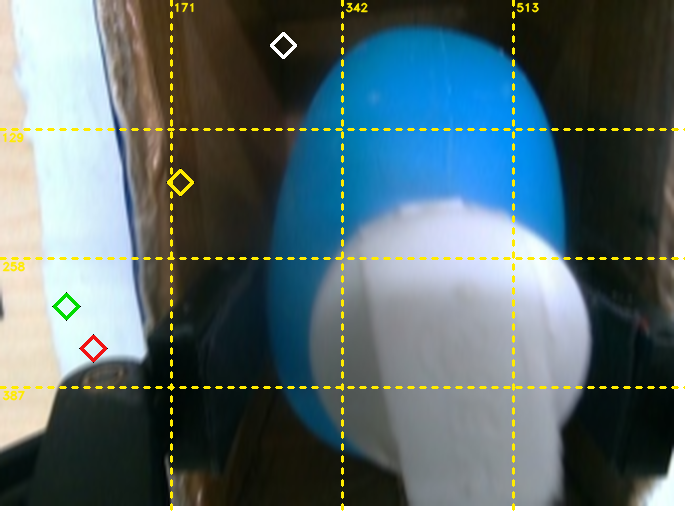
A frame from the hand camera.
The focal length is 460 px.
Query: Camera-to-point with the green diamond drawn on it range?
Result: Its depth is about 10.6 inches.
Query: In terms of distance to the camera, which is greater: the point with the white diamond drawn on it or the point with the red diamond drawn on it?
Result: Probably the point with the red diamond drawn on it.
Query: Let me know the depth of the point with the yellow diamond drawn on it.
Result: About 3.7 inches.
